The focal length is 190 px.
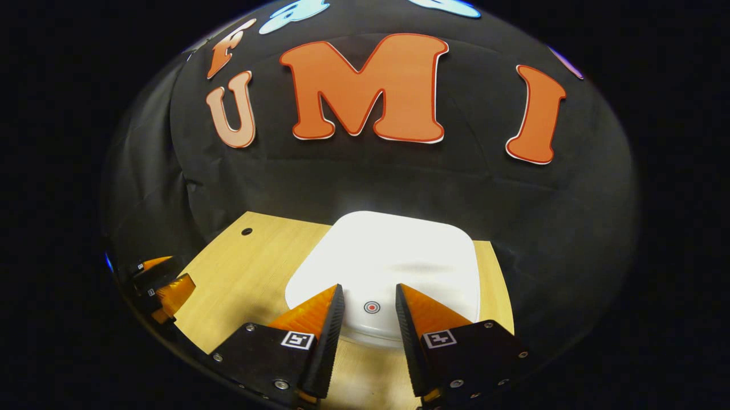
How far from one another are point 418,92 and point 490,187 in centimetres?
29.7

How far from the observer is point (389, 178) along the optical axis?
1.401 feet

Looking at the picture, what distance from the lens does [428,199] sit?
0.447 metres

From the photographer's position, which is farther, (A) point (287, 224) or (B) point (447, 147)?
(A) point (287, 224)

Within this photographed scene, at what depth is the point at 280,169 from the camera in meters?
0.493

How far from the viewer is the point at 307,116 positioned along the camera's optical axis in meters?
0.342

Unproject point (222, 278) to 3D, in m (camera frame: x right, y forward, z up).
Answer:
(-0.500, 0.439, -0.270)

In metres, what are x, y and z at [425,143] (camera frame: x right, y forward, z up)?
(0.121, 0.338, 0.153)

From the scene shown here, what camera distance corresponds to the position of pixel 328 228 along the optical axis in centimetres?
63.9

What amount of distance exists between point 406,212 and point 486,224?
0.835 ft

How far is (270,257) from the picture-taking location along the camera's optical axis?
1.748 feet

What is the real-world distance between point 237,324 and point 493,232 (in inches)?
33.70

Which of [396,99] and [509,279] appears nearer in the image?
[396,99]

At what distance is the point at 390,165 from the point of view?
15.72 inches

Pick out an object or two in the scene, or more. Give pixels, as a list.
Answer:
- lid (393, 253)

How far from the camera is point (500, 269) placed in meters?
0.445

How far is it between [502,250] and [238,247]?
99.0 cm

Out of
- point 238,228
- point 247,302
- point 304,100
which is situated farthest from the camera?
point 238,228
